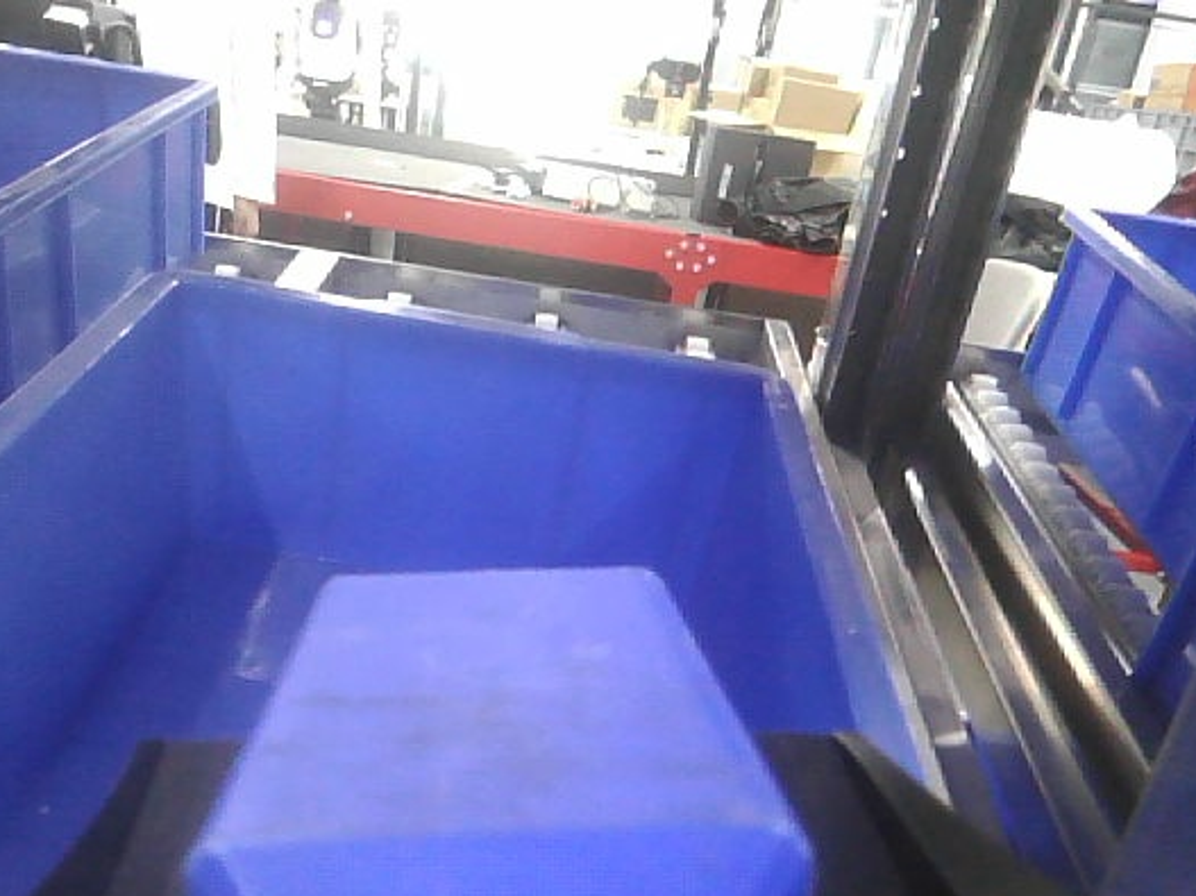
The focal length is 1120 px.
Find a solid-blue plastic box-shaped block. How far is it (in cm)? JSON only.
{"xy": [502, 851], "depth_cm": 7.1}
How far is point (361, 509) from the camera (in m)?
0.672
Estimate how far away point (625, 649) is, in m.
0.098
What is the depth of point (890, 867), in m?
0.090
